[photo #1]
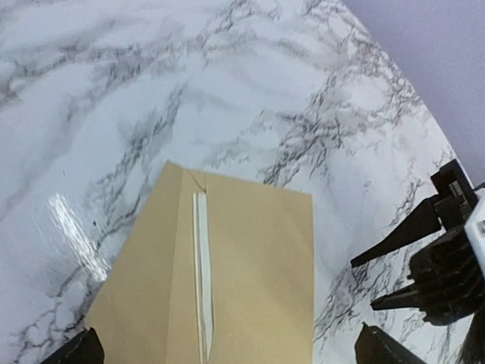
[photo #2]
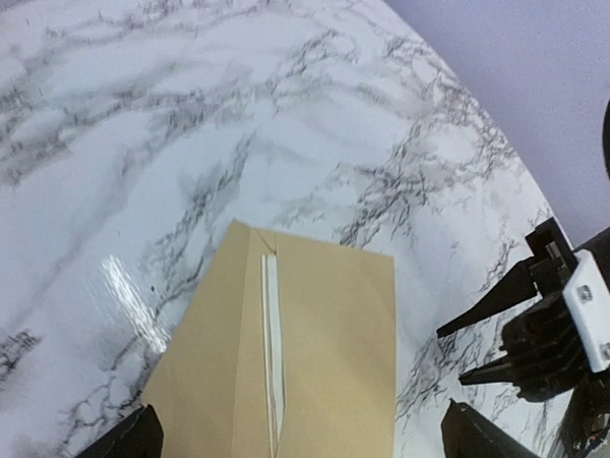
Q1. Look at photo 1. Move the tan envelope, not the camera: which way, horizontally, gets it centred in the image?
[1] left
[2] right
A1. 2

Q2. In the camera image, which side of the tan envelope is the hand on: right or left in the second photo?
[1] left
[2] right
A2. 2

